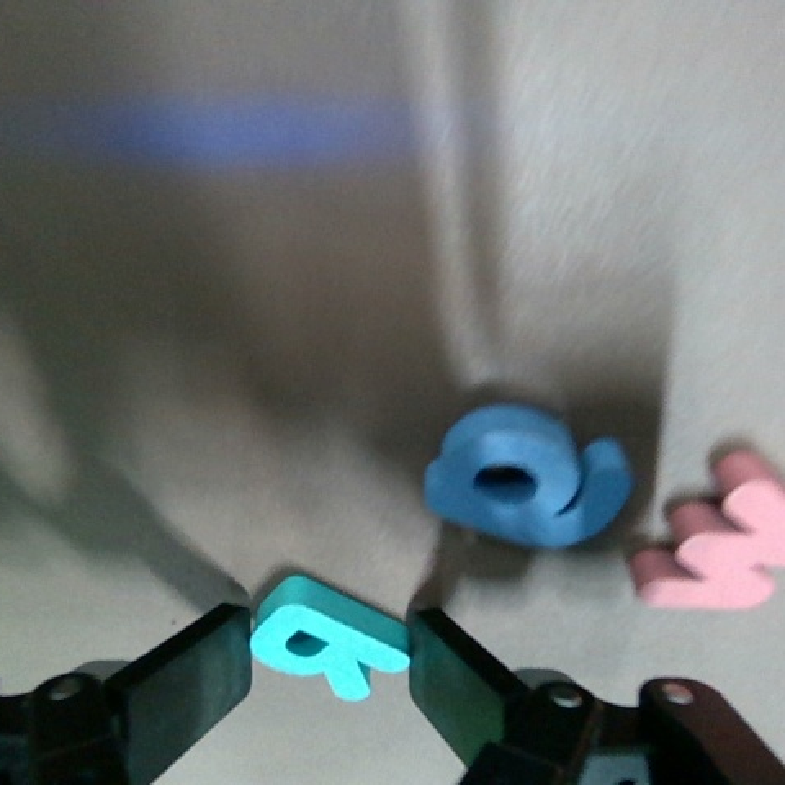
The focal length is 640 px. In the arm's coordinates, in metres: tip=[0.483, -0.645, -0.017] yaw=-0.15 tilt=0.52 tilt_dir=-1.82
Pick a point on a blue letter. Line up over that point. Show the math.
Blue letter: at (527, 479)
Where the gripper would land: (333, 639)
Offset right in the picture: about 0.039 m
Offset up in the picture: about 0.068 m
Picture right, in the arm's axes = (cos(yaw), sin(yaw)) = (cos(-0.15), sin(-0.15)) = (0.989, -0.149)
Picture up, in the arm's axes = (-sin(yaw), cos(yaw)) = (0.149, 0.989)
Move = offset right * picture right + offset up * picture up = 0.039 * (0.989, -0.149) + 0.068 * (0.149, 0.989) = (0.049, 0.061) m
Goal = tip + move = (0.483, -0.645) + (0.049, 0.061) = (0.532, -0.584) m
Distance to move = sqrt(0.049^2 + 0.061^2) = 0.078 m
Lined up to begin with (within 0.02 m)? 0.078 >= 0.02, so no
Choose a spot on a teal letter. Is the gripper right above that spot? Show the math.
Teal letter: at (327, 636)
Where the gripper would land: (333, 639)
Offset right in the picture: about 0.001 m
Offset up in the picture: about 0.024 m
Picture right, in the arm's axes = (cos(yaw), sin(yaw)) = (cos(-0.15), sin(-0.15)) = (0.989, -0.149)
Picture up, in the arm's axes = (-sin(yaw), cos(yaw)) = (0.149, 0.989)
Move = offset right * picture right + offset up * picture up = 0.001 * (0.989, -0.149) + 0.024 * (0.149, 0.989) = (0.005, 0.024) m
Goal = tip + move = (0.483, -0.645) + (0.005, 0.024) = (0.488, -0.621) m
Distance to move = sqrt(0.005^2 + 0.024^2) = 0.025 m
Lined up (within 0.02 m)? 0.025 >= 0.02, so no
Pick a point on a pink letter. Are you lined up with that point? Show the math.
Pink letter: at (728, 545)
Where the gripper would land: (333, 639)
Offset right in the picture: about 0.076 m
Offset up in the picture: about 0.056 m
Picture right, in the arm's axes = (cos(yaw), sin(yaw)) = (cos(-0.15), sin(-0.15)) = (0.989, -0.149)
Picture up, in the arm's axes = (-sin(yaw), cos(yaw)) = (0.149, 0.989)
Move = offset right * picture right + offset up * picture up = 0.076 * (0.989, -0.149) + 0.056 * (0.149, 0.989) = (0.084, 0.044) m
Goal = tip + move = (0.483, -0.645) + (0.084, 0.044) = (0.567, -0.601) m
Distance to move = sqrt(0.084^2 + 0.044^2) = 0.095 m
Lined up (within 0.02 m)? 0.095 >= 0.02, so no
